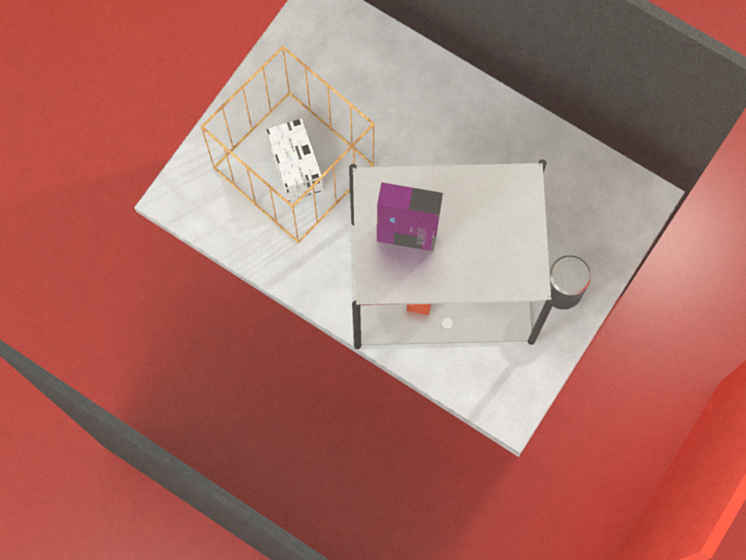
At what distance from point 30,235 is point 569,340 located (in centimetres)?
164.5

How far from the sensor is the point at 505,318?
8.420 feet

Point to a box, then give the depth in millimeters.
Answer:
[408,216], 2155 millimeters

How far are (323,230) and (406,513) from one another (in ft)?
3.437

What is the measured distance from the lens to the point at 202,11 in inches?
149.00

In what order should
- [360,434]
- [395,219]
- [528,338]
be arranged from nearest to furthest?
[395,219] < [528,338] < [360,434]

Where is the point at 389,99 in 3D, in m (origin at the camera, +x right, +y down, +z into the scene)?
(0.032, -0.349, 2.695)

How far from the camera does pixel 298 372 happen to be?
3508 millimetres

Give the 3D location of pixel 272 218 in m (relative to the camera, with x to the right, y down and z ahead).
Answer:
(-0.190, -0.116, 2.622)

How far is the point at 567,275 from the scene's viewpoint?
8.148 ft

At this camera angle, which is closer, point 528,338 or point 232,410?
point 528,338

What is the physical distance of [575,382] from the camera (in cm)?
350.2

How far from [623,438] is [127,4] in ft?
5.763

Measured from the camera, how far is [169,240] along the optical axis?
360.3 centimetres

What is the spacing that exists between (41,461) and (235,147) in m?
1.190

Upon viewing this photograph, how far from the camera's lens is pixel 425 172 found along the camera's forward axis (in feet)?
7.688

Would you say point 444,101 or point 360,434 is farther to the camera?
point 360,434

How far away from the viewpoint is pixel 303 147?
2.582 metres
